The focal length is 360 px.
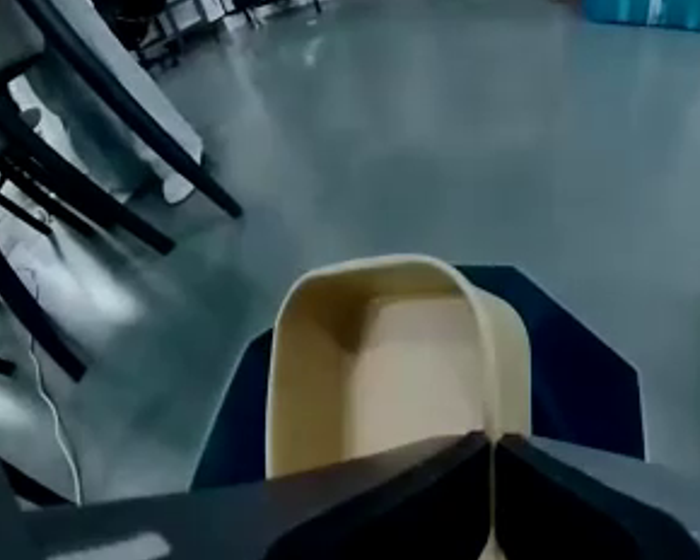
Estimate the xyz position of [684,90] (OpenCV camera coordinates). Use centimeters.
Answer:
(82.6, -51.5, 61.7)

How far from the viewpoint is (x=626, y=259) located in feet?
1.456

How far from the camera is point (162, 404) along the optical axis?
647 millimetres

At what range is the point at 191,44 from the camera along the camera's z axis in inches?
122.79

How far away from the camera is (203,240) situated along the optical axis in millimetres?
900

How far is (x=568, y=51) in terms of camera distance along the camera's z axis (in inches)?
35.84

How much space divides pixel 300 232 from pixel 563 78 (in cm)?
80.8

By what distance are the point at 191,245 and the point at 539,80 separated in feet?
3.251

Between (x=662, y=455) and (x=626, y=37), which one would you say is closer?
(x=662, y=455)

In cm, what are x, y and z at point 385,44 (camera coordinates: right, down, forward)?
(8.6, -96.1, 137.9)

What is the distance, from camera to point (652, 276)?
40.9 centimetres

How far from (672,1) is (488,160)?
112.9 centimetres

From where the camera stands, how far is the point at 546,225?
0.543 meters

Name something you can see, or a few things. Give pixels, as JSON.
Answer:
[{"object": "container", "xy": [377, 370]}]

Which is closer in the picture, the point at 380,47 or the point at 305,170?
the point at 305,170

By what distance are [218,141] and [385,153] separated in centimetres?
69.9

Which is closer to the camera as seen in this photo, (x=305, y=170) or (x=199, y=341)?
(x=199, y=341)

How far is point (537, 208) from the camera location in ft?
1.880
